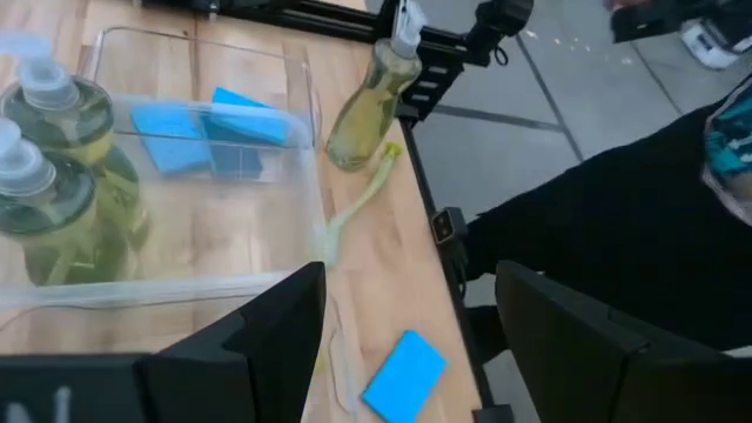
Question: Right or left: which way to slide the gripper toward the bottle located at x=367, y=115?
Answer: left

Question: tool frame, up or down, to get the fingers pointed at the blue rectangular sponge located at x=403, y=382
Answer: down

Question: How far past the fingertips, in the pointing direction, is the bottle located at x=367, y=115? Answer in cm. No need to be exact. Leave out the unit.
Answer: 42

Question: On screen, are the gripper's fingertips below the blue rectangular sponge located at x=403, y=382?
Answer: Nope.

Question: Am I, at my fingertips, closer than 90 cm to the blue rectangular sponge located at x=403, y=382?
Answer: Yep.

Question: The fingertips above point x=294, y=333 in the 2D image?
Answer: Yep.

